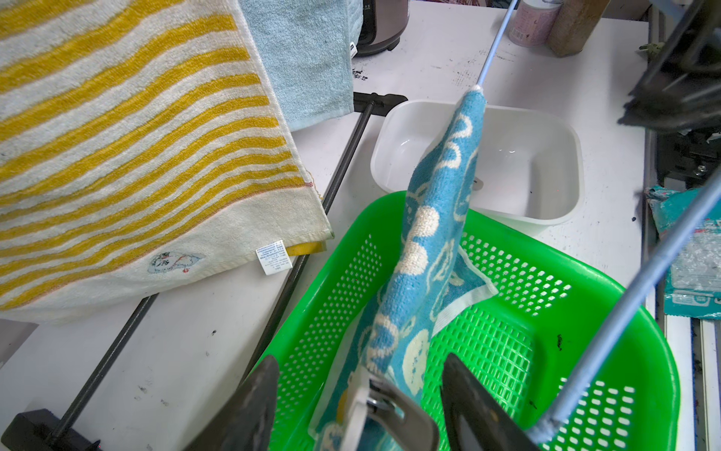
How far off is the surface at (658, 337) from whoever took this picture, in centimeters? roughly 19 cm
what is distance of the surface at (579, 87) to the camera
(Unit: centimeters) roughly 43 cm
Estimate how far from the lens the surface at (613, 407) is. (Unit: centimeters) roughly 19 cm
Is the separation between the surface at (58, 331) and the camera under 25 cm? no
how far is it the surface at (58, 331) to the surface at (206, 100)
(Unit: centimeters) roughly 44 cm
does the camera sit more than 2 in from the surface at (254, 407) yes
